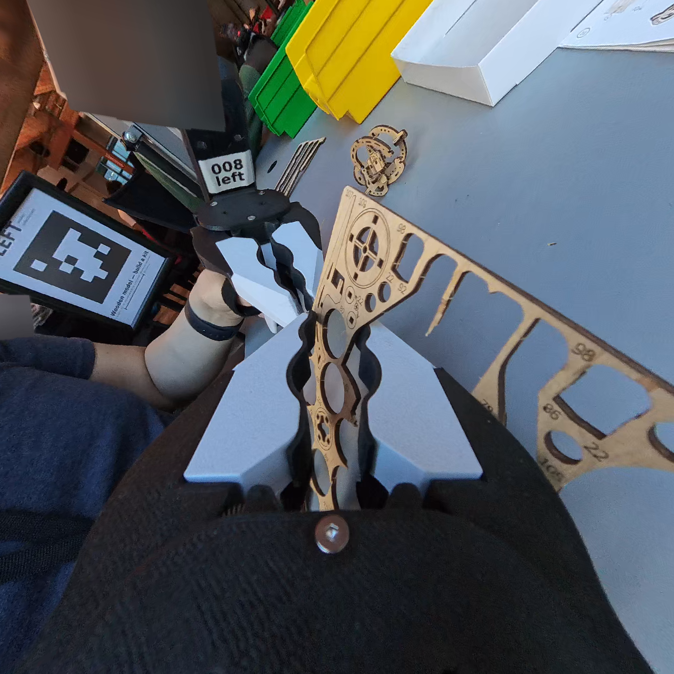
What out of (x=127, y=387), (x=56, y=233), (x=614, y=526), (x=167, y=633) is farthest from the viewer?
(x=56, y=233)

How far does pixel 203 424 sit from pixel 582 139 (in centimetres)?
23.5

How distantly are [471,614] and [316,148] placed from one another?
547 mm

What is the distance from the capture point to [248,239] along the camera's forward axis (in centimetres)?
20.0

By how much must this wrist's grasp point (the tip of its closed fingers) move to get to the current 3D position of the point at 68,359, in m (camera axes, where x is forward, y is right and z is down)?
(0.178, -0.312, 0.040)

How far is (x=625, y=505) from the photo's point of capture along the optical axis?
0.10 meters

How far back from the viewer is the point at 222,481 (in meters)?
0.06

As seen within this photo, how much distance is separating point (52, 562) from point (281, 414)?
9.09 inches

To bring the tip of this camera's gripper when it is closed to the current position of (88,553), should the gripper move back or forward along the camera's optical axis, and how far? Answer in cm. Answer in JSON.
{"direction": "back", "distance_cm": 10.2}

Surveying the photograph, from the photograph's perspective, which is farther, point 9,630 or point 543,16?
point 543,16

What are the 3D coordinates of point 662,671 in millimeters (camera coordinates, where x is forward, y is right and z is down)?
(79, 91, 93)

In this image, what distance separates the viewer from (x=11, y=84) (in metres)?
3.52

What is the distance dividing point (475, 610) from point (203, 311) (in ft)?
1.03

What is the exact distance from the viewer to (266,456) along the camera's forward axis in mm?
67

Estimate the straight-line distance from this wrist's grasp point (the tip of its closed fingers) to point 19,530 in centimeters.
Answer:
24.8

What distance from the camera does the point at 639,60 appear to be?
0.15 m

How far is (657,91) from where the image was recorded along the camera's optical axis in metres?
0.14

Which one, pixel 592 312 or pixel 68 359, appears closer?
pixel 592 312

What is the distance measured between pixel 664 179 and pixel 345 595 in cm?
19.9

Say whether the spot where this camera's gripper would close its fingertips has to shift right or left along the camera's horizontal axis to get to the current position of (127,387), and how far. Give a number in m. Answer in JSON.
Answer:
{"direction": "left", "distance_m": 0.274}

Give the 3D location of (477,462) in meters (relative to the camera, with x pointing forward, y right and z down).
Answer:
(0.066, 0.033, 0.029)

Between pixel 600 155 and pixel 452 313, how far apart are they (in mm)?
109

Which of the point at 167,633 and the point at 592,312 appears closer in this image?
the point at 167,633

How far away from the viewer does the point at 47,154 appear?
4890 millimetres

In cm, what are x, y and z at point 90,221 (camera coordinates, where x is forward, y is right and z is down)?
(65.2, -56.7, -26.7)

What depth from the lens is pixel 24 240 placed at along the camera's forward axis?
0.58 metres

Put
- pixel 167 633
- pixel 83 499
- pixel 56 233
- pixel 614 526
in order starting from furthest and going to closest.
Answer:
pixel 56 233 → pixel 83 499 → pixel 614 526 → pixel 167 633
